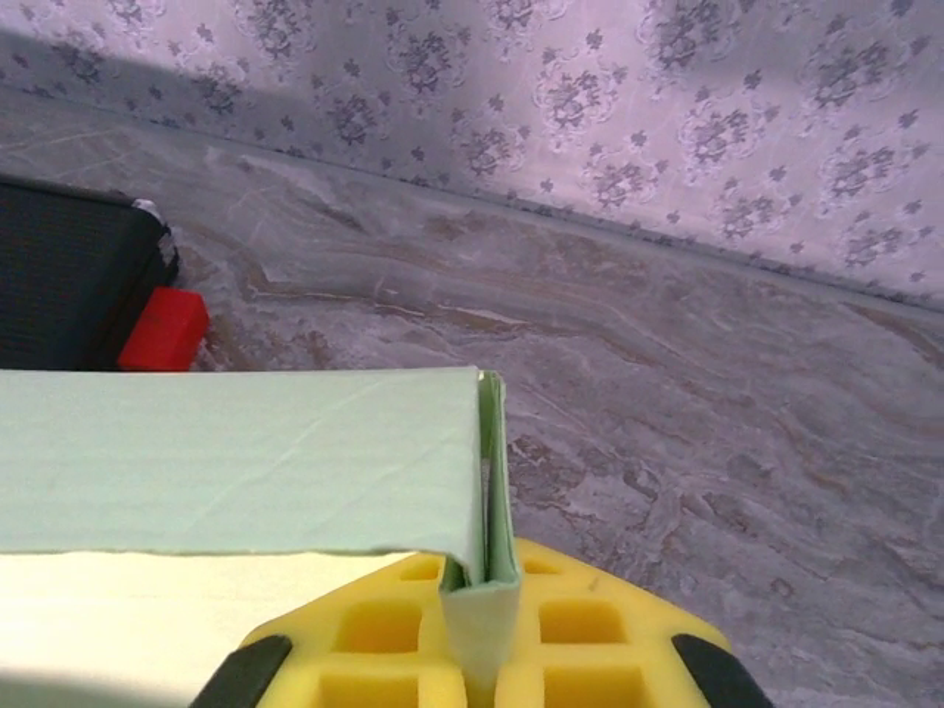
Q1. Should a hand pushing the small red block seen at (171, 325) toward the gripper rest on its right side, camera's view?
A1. no

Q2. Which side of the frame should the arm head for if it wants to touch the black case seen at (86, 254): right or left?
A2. left

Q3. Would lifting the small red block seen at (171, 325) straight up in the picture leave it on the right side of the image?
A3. no

